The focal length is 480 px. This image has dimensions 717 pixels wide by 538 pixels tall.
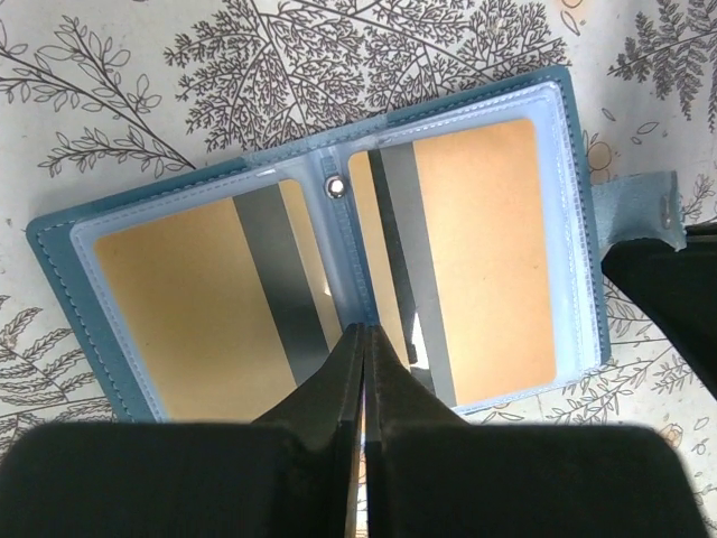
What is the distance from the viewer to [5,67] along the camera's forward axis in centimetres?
11.7

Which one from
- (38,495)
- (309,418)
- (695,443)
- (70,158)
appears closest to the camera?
(38,495)

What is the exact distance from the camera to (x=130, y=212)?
125mm

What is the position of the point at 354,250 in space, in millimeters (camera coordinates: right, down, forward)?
(-1, -5, 141)

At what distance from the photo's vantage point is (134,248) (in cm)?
12.5

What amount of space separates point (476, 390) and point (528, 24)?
0.385 feet

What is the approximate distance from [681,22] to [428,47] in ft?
0.311

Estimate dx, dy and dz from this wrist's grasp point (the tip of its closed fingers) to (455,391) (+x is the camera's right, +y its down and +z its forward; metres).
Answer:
(0.029, 0.020, 0.007)

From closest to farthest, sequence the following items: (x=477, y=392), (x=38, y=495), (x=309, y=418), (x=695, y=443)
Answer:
(x=38, y=495) → (x=309, y=418) → (x=477, y=392) → (x=695, y=443)

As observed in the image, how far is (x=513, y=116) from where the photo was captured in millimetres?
137

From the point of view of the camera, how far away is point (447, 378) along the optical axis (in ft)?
0.506

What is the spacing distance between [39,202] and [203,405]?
6.9 centimetres

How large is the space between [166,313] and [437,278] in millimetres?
77

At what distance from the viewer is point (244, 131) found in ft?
0.440

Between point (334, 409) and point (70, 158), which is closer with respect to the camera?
point (334, 409)

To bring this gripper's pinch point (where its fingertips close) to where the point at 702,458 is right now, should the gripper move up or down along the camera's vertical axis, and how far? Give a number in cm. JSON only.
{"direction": "down", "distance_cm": 6.8}

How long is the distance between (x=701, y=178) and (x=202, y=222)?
0.181 m

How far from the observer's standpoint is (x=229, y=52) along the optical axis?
129 millimetres

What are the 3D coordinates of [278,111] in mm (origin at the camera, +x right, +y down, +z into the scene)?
(-22, -44, 135)

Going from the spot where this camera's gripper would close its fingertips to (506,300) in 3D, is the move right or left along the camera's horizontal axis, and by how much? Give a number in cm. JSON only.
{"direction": "right", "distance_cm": 4.4}

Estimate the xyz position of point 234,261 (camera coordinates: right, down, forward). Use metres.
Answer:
(-0.033, -0.002, 0.132)

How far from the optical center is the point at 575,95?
157mm

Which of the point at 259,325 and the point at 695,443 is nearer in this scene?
the point at 259,325

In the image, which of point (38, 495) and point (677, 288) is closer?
point (38, 495)

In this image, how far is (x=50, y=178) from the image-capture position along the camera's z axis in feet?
0.409

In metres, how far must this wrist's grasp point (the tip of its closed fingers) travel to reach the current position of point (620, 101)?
0.118

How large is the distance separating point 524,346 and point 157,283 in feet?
0.371
